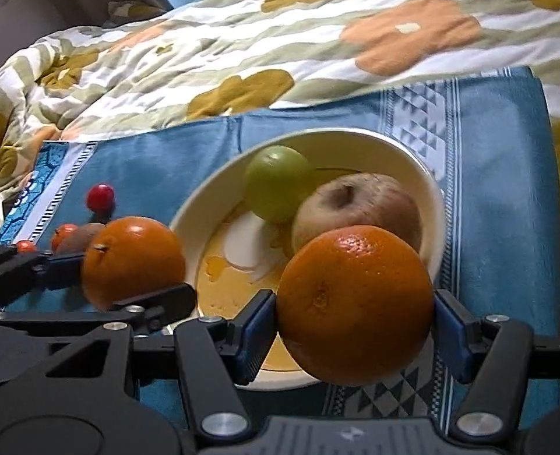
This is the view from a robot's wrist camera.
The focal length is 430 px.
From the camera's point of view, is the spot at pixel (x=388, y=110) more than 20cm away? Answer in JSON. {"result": true}
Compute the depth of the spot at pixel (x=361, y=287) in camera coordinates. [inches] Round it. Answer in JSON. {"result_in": 5}
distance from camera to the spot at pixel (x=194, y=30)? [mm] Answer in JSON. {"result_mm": 1167}
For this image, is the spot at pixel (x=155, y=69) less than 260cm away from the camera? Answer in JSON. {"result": true}
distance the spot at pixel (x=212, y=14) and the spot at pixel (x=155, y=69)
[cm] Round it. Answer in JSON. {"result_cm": 27}
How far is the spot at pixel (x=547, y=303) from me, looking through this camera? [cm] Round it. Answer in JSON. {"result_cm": 20}
